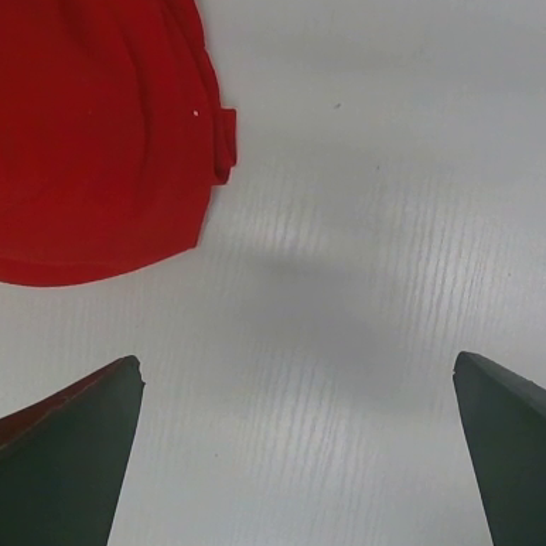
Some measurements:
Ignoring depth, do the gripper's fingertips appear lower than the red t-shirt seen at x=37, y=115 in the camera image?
Yes

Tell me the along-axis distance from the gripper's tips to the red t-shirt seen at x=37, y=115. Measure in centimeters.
~10.7 centimeters

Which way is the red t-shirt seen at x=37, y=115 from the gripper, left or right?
Left

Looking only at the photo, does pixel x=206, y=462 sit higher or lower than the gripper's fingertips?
Lower

